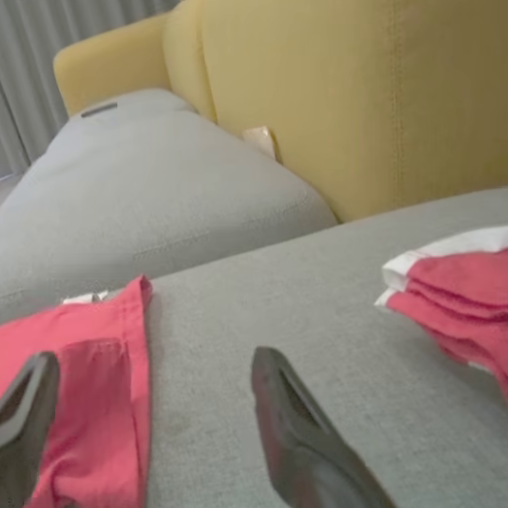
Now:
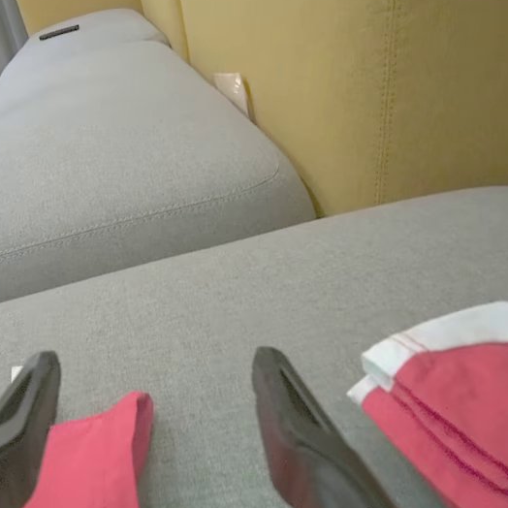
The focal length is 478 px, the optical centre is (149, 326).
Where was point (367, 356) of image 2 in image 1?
[387, 267]
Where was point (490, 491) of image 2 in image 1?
[480, 325]
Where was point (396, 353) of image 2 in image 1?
[407, 260]
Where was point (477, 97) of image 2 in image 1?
[475, 119]
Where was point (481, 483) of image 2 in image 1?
[474, 323]
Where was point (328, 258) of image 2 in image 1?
[355, 242]
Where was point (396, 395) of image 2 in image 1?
[410, 288]
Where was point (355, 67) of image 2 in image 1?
[367, 103]
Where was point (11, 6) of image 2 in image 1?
[52, 94]
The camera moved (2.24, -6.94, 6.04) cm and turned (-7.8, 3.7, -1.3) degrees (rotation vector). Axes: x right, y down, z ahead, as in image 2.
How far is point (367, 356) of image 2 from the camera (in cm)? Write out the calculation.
In image 1: (387, 267)
Lens distortion: small
Corrected for the turn = (387, 267) rotated by (7.8, -3.7, 1.3) degrees = (357, 207)
Shift in y = 207 − 356 = -149 px
Pixels from centre = 207 − 326 = -119 px
Depth = (focal length × move down − pixels from centre × move ahead) / shift = (478 × (-6.94) − (-119) × 6.04) / (-149) = (-3317.32 − (-718.76)) / (-149) = -2598.56 / (-149) = 17.4 cm
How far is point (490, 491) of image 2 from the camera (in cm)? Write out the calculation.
In image 1: (480, 325)
Lens distortion: too large to triangulate
Depth by eye ≈ 13.1 cm
